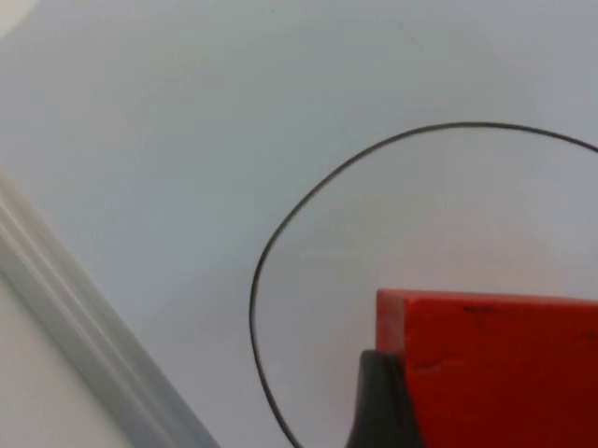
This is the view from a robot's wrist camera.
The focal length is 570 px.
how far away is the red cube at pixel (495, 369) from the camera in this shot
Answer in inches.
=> About 4.2 in.
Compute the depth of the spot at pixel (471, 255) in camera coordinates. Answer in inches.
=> About 6.1 in.
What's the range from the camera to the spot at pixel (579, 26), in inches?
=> About 6.3 in.
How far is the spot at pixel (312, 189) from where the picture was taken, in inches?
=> About 6.2 in.
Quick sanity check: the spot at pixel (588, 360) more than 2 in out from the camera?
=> Yes.
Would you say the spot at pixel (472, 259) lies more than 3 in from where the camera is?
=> Yes.
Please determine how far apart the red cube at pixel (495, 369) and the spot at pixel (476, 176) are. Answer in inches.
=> About 2.6 in.
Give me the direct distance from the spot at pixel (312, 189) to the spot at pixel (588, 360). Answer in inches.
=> About 3.2 in.
